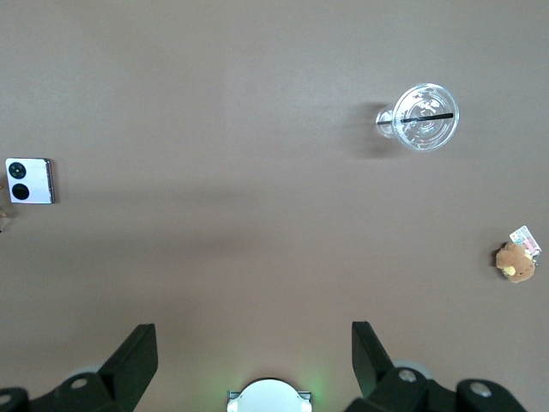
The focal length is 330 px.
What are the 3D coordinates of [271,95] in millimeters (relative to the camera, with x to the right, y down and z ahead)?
(-9, -204, 606)

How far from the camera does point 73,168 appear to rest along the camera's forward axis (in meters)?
0.630

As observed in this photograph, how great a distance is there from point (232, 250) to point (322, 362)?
0.323m

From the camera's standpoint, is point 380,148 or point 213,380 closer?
point 380,148

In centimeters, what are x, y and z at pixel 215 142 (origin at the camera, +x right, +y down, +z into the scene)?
(-11.4, -12.1, 62.3)

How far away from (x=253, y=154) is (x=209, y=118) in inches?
4.05

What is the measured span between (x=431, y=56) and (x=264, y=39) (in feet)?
0.989

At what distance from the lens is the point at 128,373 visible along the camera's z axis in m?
0.120

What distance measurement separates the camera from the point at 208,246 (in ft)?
2.183

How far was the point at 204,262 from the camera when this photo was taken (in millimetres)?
672

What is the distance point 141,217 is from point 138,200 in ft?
0.113

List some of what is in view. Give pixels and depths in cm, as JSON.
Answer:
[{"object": "phone", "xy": [30, 180], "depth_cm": 61.8}]

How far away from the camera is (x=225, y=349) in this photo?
715mm

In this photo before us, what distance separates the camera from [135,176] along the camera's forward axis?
2.080ft

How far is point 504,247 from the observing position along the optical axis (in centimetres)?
66.2

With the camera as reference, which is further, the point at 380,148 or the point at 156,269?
the point at 156,269

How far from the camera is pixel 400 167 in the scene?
63.7 cm

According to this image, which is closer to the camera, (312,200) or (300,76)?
(300,76)
